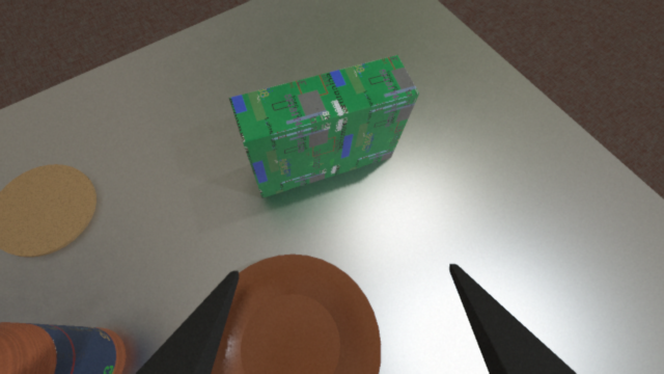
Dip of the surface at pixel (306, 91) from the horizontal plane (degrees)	0 deg
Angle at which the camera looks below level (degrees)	66 deg
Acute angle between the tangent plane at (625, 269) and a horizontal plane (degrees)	0 deg
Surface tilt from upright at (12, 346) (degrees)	25 deg
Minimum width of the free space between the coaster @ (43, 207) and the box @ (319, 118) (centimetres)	14 centimeters
